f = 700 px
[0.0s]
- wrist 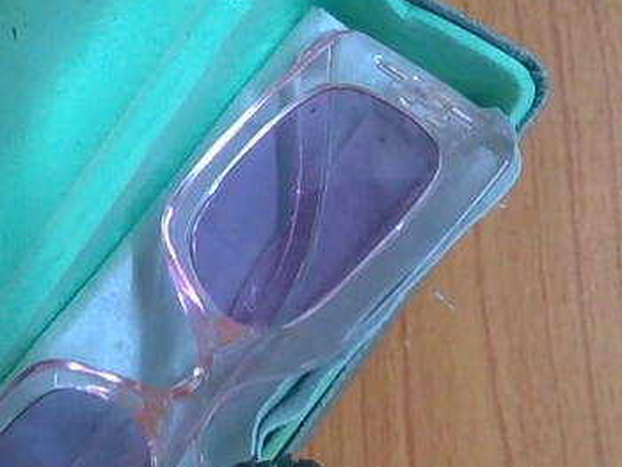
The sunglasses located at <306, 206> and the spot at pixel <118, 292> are 43 millimetres apart.
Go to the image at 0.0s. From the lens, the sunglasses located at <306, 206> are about 143 millimetres away.
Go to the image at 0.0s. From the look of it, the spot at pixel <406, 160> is 132 millimetres from the camera.
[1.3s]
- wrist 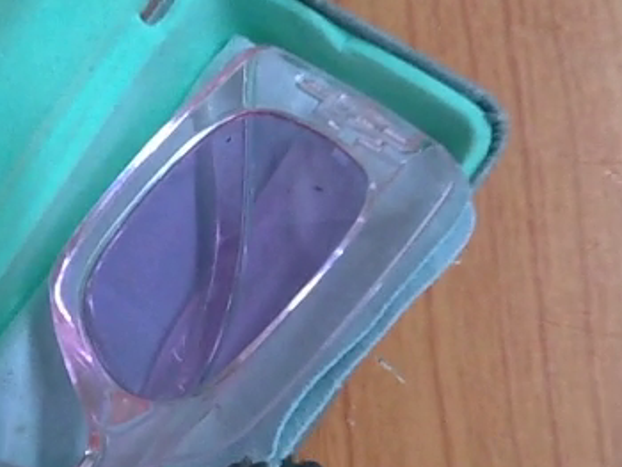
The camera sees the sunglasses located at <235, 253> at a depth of 121 millimetres.
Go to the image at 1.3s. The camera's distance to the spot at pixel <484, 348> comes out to 128 millimetres.
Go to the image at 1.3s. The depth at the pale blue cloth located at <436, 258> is 108 millimetres.
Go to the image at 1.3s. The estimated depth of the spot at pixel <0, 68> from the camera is 114 millimetres.
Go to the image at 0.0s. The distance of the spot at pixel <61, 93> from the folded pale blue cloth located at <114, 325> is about 48 millimetres.
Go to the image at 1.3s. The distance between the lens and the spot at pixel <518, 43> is 138 millimetres.
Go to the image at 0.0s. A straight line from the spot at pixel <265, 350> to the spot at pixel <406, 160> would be 44 millimetres long.
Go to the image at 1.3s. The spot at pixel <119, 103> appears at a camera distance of 127 millimetres.
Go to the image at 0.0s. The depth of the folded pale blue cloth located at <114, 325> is 143 millimetres.
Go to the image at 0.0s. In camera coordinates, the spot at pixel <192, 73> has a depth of 146 millimetres.
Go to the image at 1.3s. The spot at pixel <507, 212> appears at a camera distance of 132 millimetres.
